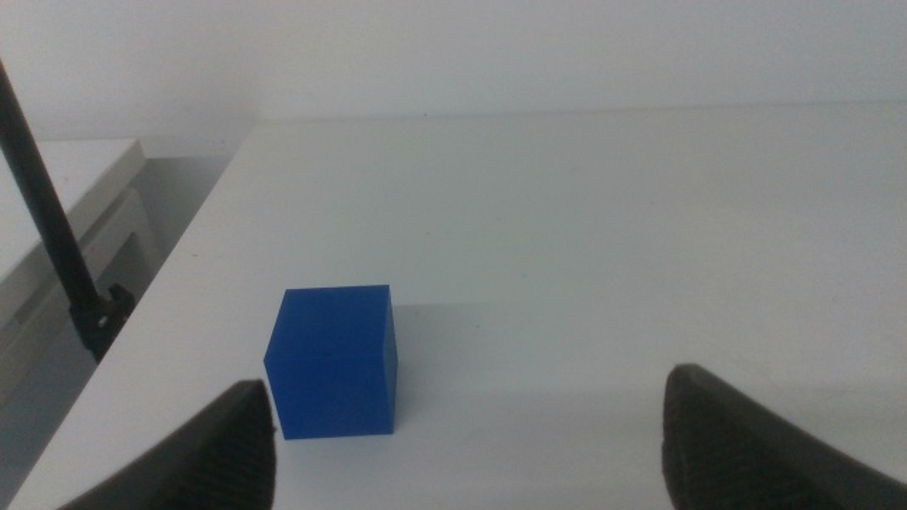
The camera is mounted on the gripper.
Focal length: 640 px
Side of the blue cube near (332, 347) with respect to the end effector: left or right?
left
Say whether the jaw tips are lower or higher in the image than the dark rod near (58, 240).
lower
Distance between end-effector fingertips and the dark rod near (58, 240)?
approx. 15.4 in
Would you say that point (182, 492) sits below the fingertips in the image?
yes
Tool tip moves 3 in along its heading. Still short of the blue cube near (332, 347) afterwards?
yes
